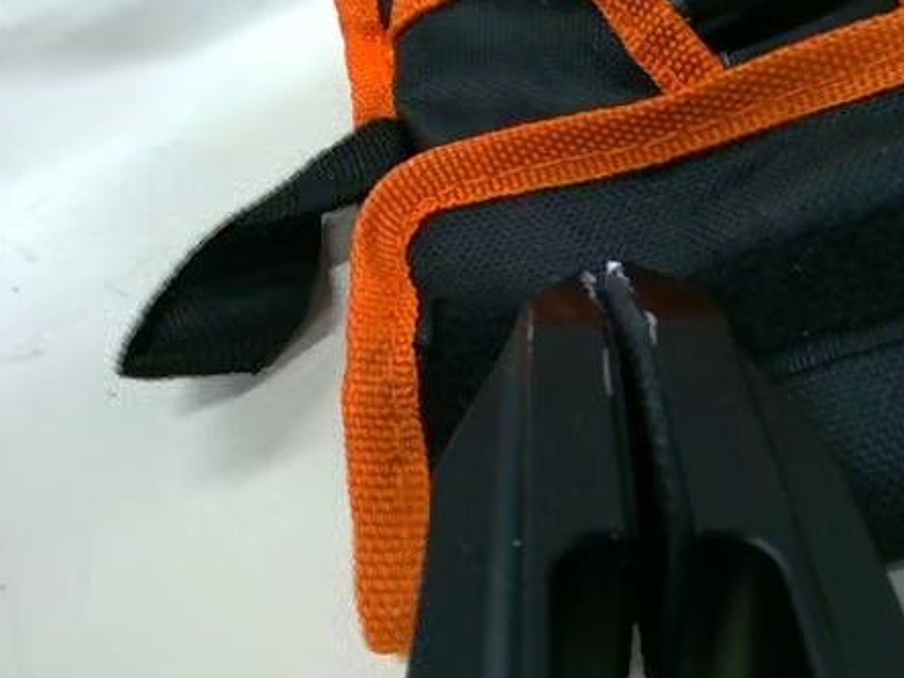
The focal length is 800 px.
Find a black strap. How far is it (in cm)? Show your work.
Pixel: (227, 314)
Opposite edges: (170, 375), (397, 125)
Apparent span = sqrt((397 - 170)^2 + (375 - 125)^2) = 338 px
True span ≈ 5.5 cm
Depth = focal length * true span / apparent span = 800 * 5.5 / 338 = 13.0 cm
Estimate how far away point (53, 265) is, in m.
0.147
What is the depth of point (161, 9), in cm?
19.1
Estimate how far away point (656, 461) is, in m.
0.064
